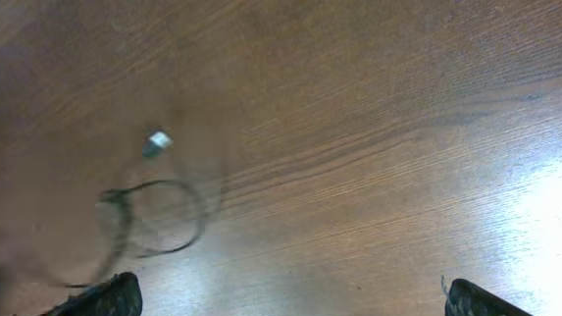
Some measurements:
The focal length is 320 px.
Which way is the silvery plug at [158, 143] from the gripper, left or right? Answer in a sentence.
Measured against the claw, the silvery plug at [158, 143] lies left.

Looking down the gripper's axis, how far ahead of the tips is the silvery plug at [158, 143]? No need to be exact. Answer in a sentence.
The silvery plug at [158, 143] lies ahead of the gripper tips, along the gripper axis, by 27 centimeters.

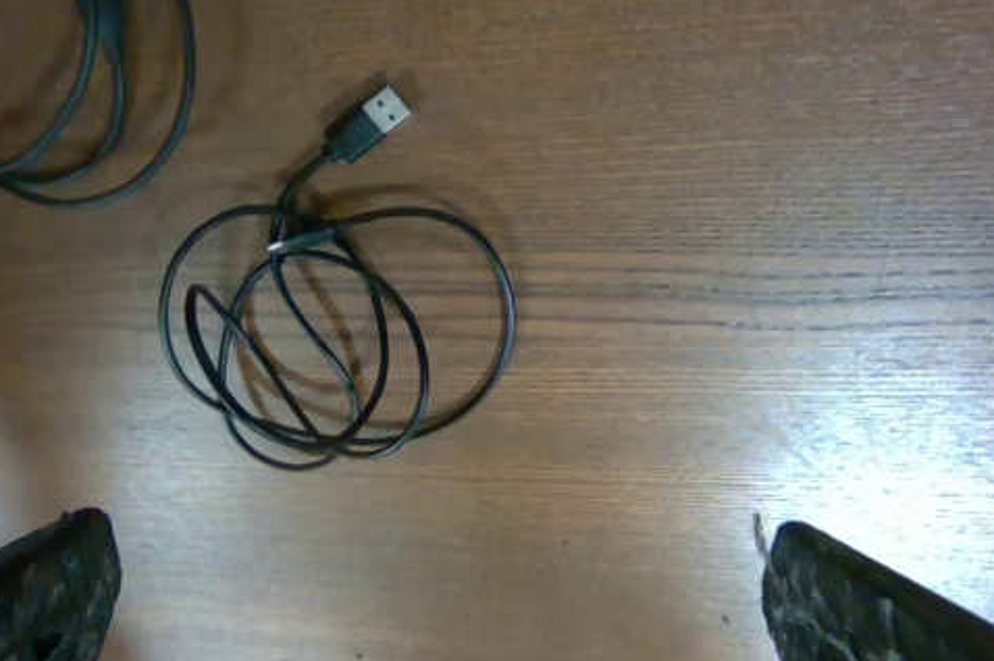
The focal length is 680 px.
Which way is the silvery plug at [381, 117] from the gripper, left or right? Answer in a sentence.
Measured against the claw, the silvery plug at [381, 117] lies left.

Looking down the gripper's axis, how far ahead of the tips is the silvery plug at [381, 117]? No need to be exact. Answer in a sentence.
The silvery plug at [381, 117] lies ahead of the gripper tips, along the gripper axis, by 17 centimeters.

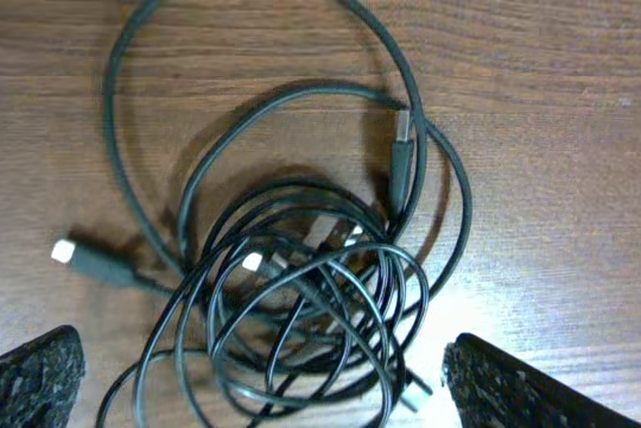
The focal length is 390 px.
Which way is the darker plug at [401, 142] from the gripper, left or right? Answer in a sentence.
Measured against the claw, the darker plug at [401, 142] lies right.

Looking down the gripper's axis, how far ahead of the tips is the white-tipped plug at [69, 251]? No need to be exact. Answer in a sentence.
The white-tipped plug at [69, 251] lies ahead of the gripper tips, along the gripper axis, by 6 centimeters.

